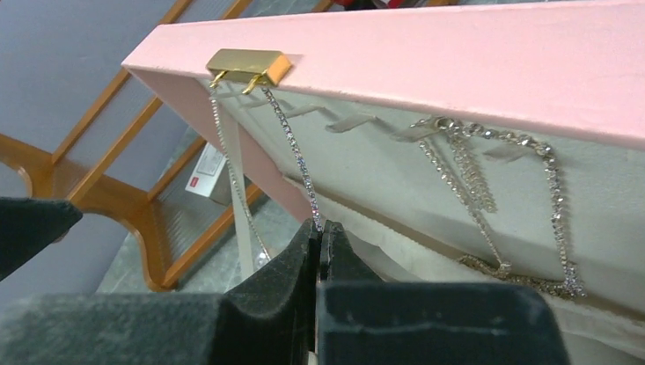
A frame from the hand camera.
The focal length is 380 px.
### I need to know if the spot at x=438, y=218 is closer than 20 centimetres to the camera. Yes or no?
Yes.

### Tell me the distance between the camera and the spot at x=634, y=288. Tell me briefly.
I'd say 11.2 centimetres.

### For this image, determine the depth of the spot at x=155, y=135. Tell me briefly.
The camera is 63.4 centimetres from the spot at x=155, y=135.

### what depth is the spot at x=529, y=254 at
Tell me briefly.
13.8 centimetres.

### What's the camera's distance to the spot at x=170, y=56? Tell me briefly.
15.3 centimetres, roughly.

### The spot at x=382, y=146 and the spot at x=56, y=164: how much farther off is the second one? Tell me briefly.
That's about 36.2 centimetres.

